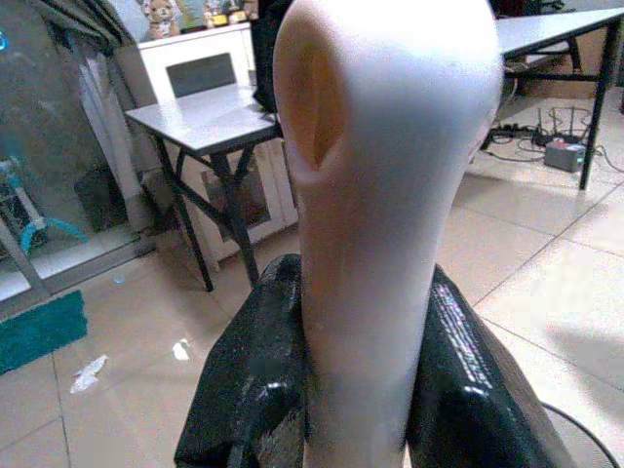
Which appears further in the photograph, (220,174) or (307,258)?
(220,174)

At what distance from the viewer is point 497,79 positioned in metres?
0.061

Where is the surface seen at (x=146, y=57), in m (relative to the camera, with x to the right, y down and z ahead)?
(-0.475, -0.508, 1.107)

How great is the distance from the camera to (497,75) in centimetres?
6.1

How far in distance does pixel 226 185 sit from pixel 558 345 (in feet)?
2.836

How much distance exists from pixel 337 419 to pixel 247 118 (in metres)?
0.808

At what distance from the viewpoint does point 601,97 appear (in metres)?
1.305

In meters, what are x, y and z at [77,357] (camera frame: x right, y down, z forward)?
(-0.716, 0.364, 1.185)

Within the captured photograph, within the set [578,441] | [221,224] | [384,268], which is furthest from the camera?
[221,224]

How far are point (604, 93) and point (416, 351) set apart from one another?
1.627m

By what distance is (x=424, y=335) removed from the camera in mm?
65

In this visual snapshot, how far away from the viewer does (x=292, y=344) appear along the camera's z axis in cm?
6.1

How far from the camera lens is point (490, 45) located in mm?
61

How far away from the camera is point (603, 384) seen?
2.828 ft

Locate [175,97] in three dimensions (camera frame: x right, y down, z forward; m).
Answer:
(-0.416, -0.418, 1.176)

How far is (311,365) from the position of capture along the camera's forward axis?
0.067m

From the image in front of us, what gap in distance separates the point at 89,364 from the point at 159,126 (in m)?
0.750

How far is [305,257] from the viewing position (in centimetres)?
6.1

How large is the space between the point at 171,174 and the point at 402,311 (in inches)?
47.73

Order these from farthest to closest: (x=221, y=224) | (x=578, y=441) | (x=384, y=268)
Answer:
1. (x=221, y=224)
2. (x=578, y=441)
3. (x=384, y=268)

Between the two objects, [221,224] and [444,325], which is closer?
[444,325]

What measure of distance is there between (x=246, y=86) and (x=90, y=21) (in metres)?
0.625

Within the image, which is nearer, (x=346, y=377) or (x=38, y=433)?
(x=346, y=377)
